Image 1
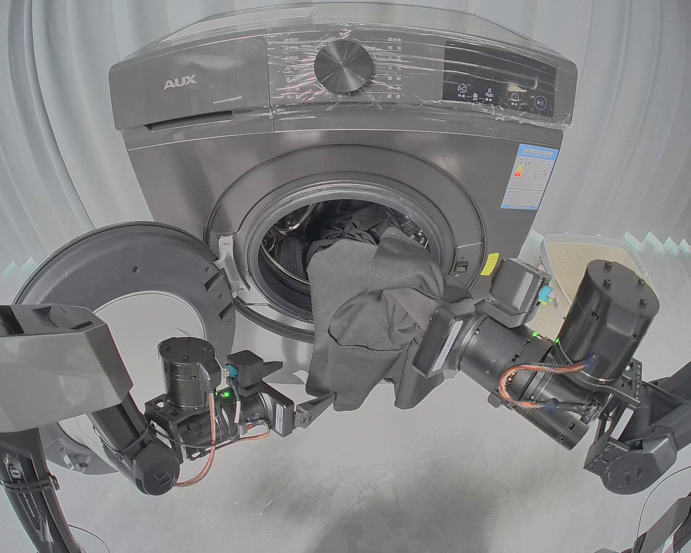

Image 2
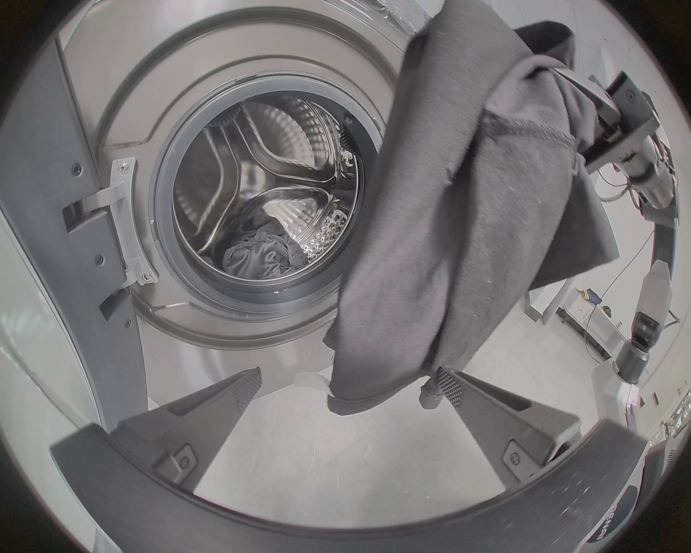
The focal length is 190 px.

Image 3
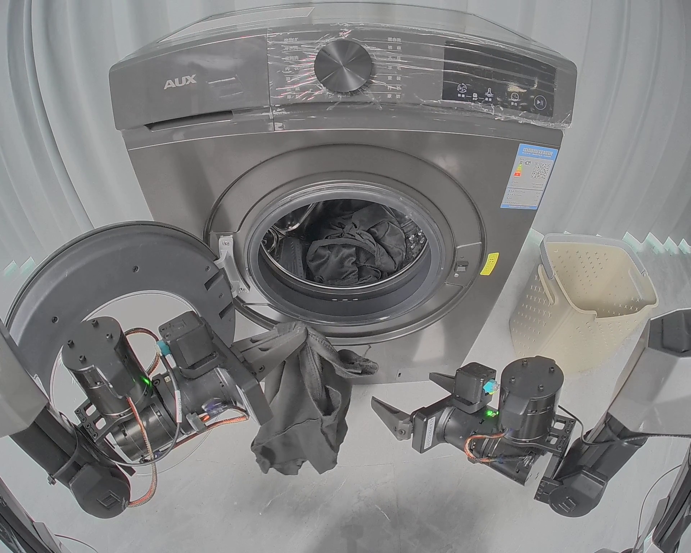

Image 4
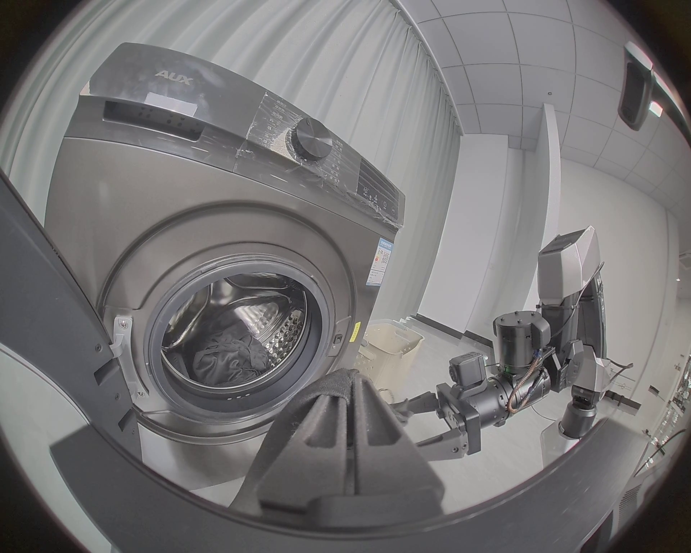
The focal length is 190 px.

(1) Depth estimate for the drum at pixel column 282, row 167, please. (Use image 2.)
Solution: It's roughly 17 inches from the lens.
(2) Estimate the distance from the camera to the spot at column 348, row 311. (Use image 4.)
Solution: That's 16 inches.
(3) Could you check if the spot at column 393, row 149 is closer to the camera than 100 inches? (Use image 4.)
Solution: yes
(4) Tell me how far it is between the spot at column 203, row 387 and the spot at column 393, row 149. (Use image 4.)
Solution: That's roughly 61 inches.
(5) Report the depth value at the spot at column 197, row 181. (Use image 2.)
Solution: 13 inches from the camera.
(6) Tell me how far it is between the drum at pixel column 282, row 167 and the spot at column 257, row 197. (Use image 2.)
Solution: Approximately 4 inches.
